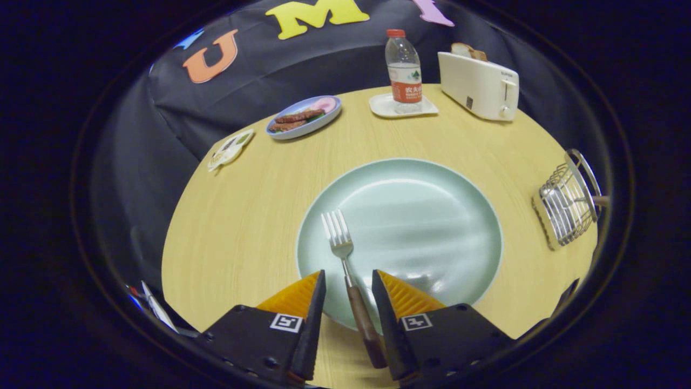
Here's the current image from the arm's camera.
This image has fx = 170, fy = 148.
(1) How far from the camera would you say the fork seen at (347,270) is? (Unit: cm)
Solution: The fork seen at (347,270) sits about 14.8 centimeters away.
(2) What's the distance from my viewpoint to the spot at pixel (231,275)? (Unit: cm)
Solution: Approximately 18.0 centimeters.
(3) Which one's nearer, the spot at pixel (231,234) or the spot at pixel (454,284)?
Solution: the spot at pixel (454,284)
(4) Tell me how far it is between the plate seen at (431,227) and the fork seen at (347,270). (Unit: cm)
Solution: The distance is about 9.7 centimeters.
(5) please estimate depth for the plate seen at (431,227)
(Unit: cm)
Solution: Roughly 16.4 centimeters.
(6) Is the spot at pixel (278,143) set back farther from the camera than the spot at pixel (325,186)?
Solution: Yes
